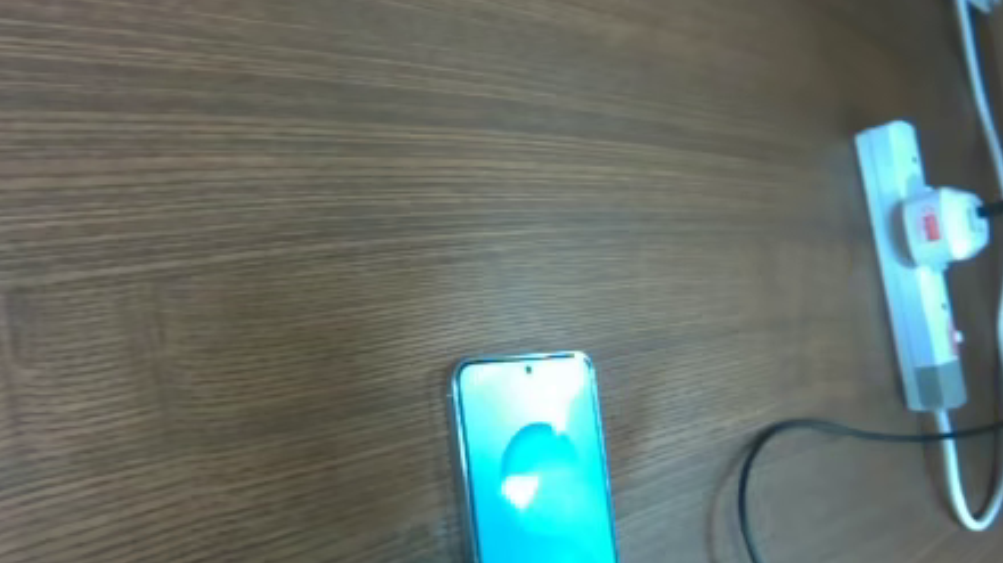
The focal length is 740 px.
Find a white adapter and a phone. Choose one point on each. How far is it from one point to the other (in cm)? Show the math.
White adapter: pixel (931, 231), depth ≈ 47.6 cm
Phone: pixel (525, 400), depth ≈ 27.9 cm
Difference across the image ≈ 29.2 cm
Depth difference = 47.6 - 27.9 = 19.7 cm
Straight-line distance = √(difference across the image² + depth difference²) = √(29.2² + 19.7²) = 35.2 cm
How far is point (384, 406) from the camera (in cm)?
25.0
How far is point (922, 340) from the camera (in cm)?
50.3
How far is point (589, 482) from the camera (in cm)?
29.2
